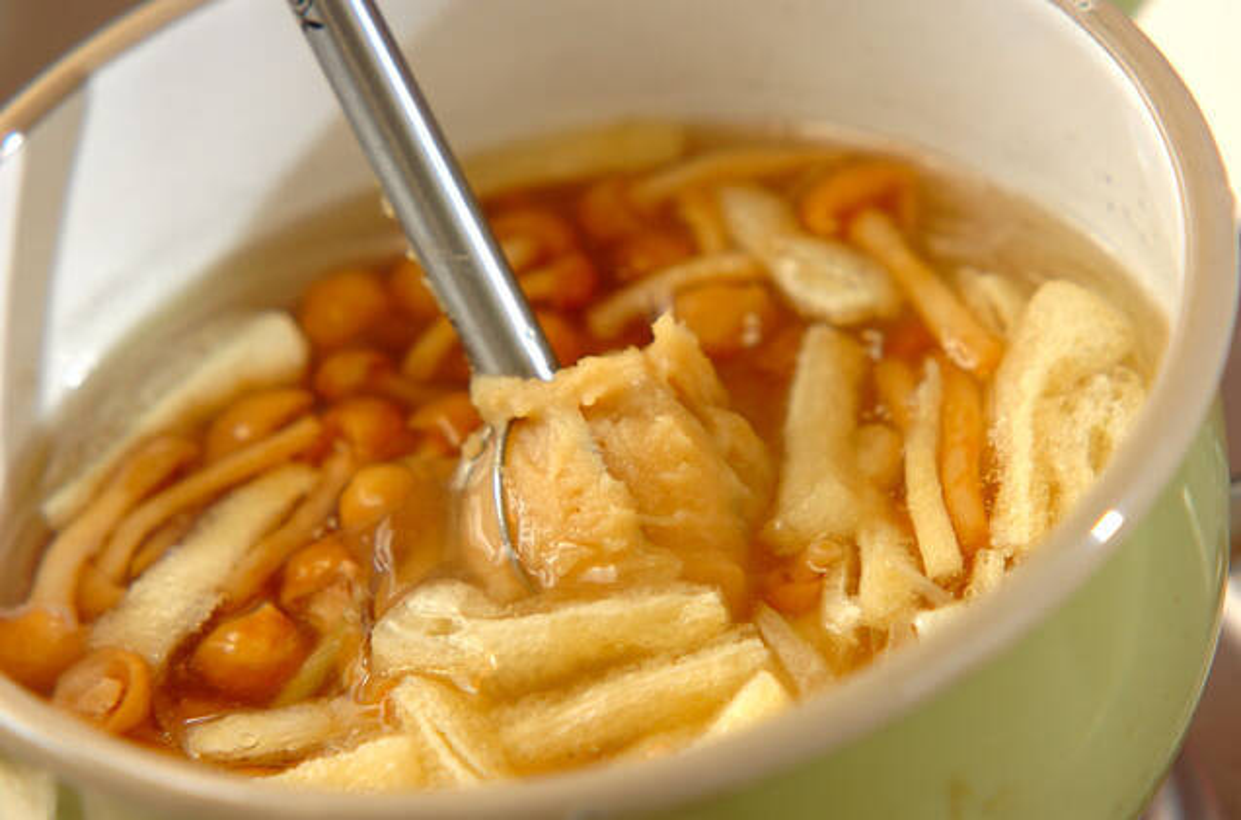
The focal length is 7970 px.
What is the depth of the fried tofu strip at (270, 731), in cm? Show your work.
Edge pixels: (185, 749), (378, 719)
Real size ~ 2.6 cm
Size in the image = sqrt((378 - 185)**2 + (749 - 719)**2) = 195 px
Distance = focal length * real size / size in the image = 7970 * 2.6 / 195 = 106.3 cm
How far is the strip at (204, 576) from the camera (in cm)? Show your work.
Edge pixels: (299, 465), (124, 650)
Real size ~ 3.5 cm
Size in the image = sqrt((299 - 124)**2 + (650 - 465)**2) = 255 px
Distance = focal length * real size / size in the image = 7970 * 3.5 / 255 = 109.4 cm
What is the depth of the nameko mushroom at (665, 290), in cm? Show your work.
Edge pixels: (587, 323), (753, 258)
Real size ~ 2.5 cm
Size in the image = sqrt((753 - 587)**2 + (323 - 258)**2) = 178 px
Distance = focal length * real size / size in the image = 7970 * 2.5 / 178 = 111.9 cm
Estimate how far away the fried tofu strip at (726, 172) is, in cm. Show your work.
Edge pixels: (634, 190), (832, 149)
Real size ~ 2.9 cm
Size in the image = sqrt((832 - 634)**2 + (190 - 149)**2) = 202 px
Distance = focal length * real size / size in the image = 7970 * 2.9 / 202 = 114.4 cm
